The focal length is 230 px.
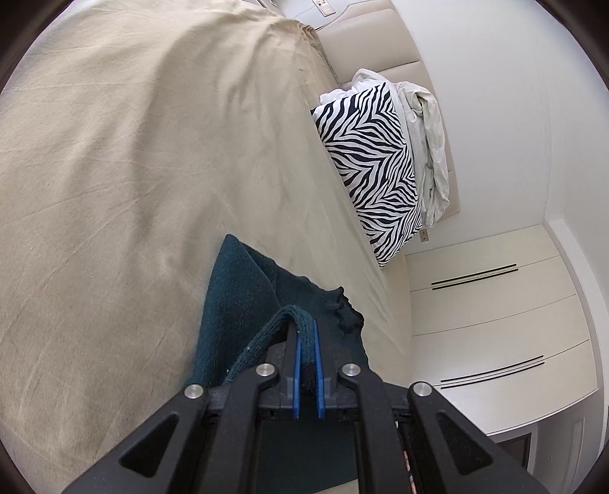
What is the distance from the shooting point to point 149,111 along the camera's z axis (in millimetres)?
129

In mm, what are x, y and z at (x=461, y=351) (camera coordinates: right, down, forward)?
(1352, 759, 1587)

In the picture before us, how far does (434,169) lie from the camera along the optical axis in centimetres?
77.4

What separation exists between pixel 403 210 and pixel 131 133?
2.603 ft

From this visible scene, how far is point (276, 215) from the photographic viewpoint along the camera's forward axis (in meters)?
0.287

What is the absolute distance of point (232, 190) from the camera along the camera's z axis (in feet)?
0.731

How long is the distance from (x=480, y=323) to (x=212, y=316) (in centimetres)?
226.0

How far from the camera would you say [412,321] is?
2035mm

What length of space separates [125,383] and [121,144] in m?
0.158

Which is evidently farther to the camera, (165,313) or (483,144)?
(483,144)

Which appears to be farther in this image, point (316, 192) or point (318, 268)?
point (316, 192)

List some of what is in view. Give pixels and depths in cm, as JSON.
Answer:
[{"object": "beige bed sheet", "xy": [133, 171], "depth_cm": 12.2}, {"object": "crumpled pale sheet", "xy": [426, 125], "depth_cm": 66.5}, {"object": "small dark teal knitted garment", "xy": [236, 304], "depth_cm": 18.1}, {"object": "zebra-striped pillow", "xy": [373, 167], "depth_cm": 62.4}]

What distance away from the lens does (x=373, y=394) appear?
62mm

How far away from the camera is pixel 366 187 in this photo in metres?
0.655

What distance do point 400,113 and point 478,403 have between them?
6.688 feet

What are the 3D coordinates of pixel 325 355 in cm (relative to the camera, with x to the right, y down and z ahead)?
(0.8, 3.6, 8.7)

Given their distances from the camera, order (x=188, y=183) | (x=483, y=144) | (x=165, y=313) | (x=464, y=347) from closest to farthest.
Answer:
(x=165, y=313) < (x=188, y=183) < (x=483, y=144) < (x=464, y=347)

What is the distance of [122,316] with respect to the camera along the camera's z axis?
106 mm
